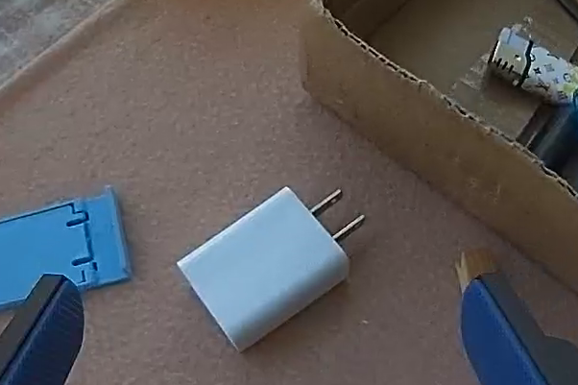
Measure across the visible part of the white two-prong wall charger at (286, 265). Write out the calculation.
True size ~ 3.6 cm
Opposite edges: (249, 212), (312, 301)
Size in pixels = sqrt((312 - 249)**2 + (301 - 212)**2) = 109 px
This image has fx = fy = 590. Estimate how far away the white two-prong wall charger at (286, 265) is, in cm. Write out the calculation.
Depth = focal length * true size / size in pixels = 590 * 3.6 / 109 = 19.5 cm
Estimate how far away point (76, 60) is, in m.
0.264
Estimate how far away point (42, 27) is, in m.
0.281
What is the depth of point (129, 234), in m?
0.215
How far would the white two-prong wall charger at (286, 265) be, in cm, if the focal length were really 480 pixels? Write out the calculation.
Depth = focal length * true size / size in pixels = 480 * 3.6 / 109 = 15.9 cm
